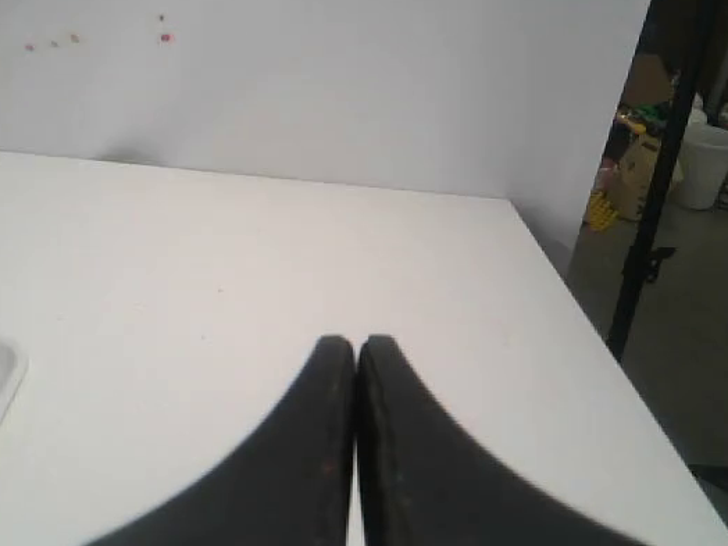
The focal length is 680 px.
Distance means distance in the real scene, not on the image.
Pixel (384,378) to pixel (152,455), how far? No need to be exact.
33 centimeters.
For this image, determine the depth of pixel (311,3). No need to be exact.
64 centimeters.
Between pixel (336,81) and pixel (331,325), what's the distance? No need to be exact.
29 centimeters.
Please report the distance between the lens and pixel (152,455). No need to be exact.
39 centimeters.
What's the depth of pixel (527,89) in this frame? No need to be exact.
70 centimeters.
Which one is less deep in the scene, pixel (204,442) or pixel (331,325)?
Pixel (204,442).
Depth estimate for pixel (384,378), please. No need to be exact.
10 centimeters.
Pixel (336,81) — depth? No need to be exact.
69 centimeters.
